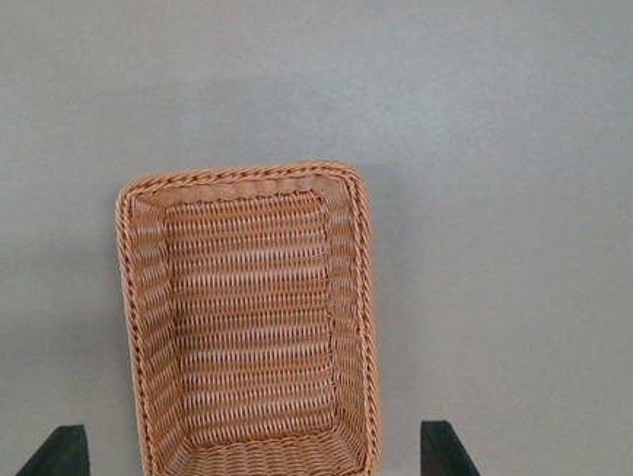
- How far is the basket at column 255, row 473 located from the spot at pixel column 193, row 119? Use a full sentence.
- Between the basket at column 255, row 473 and the spot at pixel column 193, row 119, the distance is 38.4 centimetres.
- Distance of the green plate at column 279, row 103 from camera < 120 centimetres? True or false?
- I can't find the green plate in this picture.
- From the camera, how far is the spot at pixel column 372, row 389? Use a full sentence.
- Relative to the camera, the spot at pixel column 372, row 389 sits at a depth of 58.3 centimetres.
